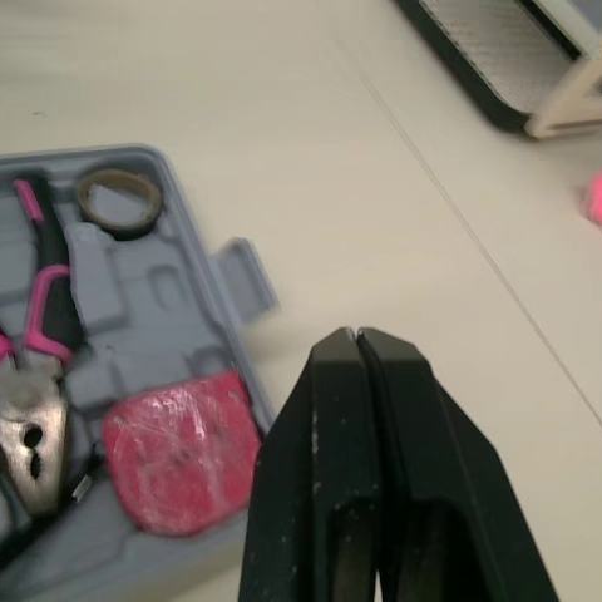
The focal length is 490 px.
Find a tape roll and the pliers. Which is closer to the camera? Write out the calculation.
Tape roll: pixel (136, 184), depth ≈ 25.8 cm
Pliers: pixel (30, 406), depth ≈ 19.0 cm
Depths: 19.0 < 25.8
Closer: pliers
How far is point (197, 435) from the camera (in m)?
0.20
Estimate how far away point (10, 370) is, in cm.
19.5
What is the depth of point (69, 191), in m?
0.25
